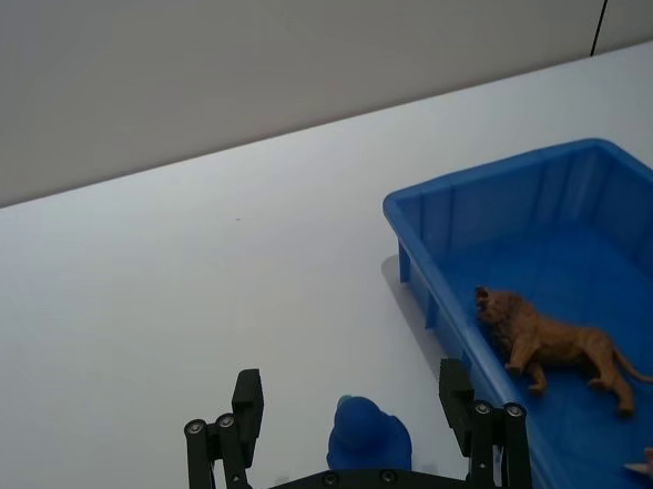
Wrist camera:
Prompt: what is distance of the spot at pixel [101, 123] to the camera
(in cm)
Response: It's roughly 47 cm from the lens.

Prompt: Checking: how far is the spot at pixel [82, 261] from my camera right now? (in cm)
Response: It's 40 cm away.

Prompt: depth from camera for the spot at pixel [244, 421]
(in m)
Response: 0.16 m or so.

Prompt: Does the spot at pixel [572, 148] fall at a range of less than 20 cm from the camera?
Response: Nope

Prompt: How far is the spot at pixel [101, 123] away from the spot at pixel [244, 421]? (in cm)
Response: Around 42 cm.

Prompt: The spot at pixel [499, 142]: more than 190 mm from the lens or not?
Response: Yep

